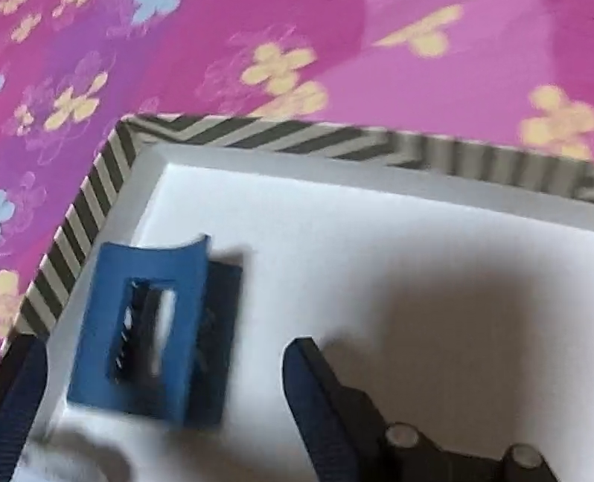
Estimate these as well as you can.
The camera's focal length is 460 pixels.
**Question:** Is point x=371, y=129 nearer the camera than point x=356, y=70 is?
**Answer:** Yes

**Question:** closer one? point x=476, y=16 / point x=105, y=264
**Answer:** point x=105, y=264

**Question:** How far into the scene is point x=146, y=318, counting from the camera? Measure in centimetres. Digits only.
**Answer:** 16.9

**Question:** what depth is point x=439, y=65 at
Measure in centimetres. Digits only.
**Answer:** 18.0

**Question:** Please report the distance between the lens and point x=202, y=199. Measure in centimetres. Digits only.
**Answer:** 18.8

